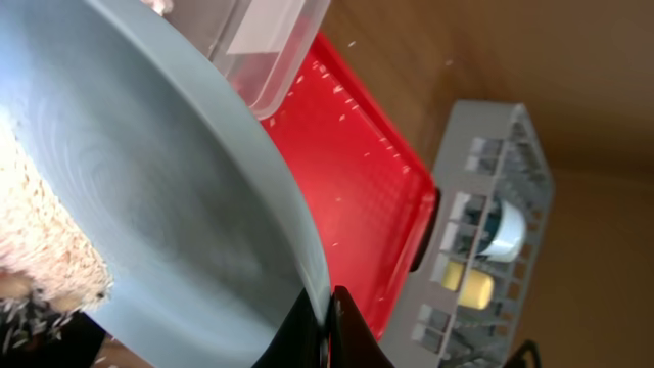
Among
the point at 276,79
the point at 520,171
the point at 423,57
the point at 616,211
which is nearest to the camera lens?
the point at 276,79

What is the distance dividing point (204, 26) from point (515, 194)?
0.75m

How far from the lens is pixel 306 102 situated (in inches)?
13.28

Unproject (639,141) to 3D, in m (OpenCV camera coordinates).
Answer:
(0.736, -0.103, 0.775)

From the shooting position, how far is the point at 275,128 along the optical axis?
31.5 centimetres

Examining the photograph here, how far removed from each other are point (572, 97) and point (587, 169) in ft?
1.22

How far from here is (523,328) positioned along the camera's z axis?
3.130 ft

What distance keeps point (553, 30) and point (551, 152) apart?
50.6 cm

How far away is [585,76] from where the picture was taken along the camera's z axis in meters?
0.65

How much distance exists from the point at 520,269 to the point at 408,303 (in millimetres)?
503

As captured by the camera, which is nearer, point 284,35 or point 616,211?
point 284,35

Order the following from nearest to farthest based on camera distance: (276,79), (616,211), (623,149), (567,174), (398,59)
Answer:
(276,79) → (398,59) → (623,149) → (616,211) → (567,174)

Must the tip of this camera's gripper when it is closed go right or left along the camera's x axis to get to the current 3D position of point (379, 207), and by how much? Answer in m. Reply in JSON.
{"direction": "right", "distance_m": 0.074}

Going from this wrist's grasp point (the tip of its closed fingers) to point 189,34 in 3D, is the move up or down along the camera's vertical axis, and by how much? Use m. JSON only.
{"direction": "up", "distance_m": 0.145}

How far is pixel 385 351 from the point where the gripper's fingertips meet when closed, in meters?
0.50

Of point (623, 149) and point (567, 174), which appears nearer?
point (623, 149)

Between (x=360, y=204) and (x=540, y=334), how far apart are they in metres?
0.84

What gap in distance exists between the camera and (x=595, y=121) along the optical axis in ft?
2.51

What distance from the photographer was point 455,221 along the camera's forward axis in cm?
52.7

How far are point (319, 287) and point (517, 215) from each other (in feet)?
2.01

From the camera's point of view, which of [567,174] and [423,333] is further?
[567,174]

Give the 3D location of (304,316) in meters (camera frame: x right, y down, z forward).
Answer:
(-0.005, 0.029, 0.072)

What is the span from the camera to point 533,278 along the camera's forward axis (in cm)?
97.6

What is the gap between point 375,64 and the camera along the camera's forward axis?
1.345 feet

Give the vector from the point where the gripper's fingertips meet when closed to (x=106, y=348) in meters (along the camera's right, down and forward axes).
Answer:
(-0.160, 0.085, 0.144)

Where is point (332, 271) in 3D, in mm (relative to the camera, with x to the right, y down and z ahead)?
(6, 108, 418)

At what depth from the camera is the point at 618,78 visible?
2.035ft
